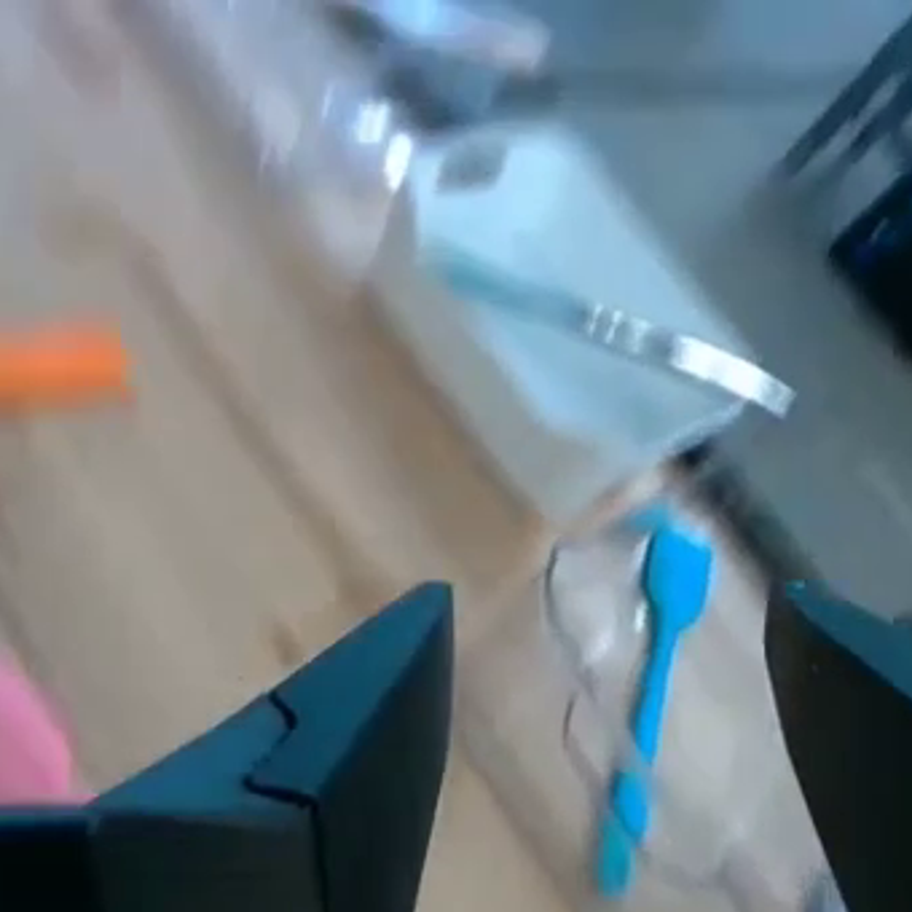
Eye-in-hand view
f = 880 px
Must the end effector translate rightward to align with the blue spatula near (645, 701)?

yes

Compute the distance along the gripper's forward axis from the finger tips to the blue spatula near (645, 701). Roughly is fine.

That'd be 0.27 m.

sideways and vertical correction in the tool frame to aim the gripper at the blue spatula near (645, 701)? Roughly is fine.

Go 0.04 m right and 0.20 m down.

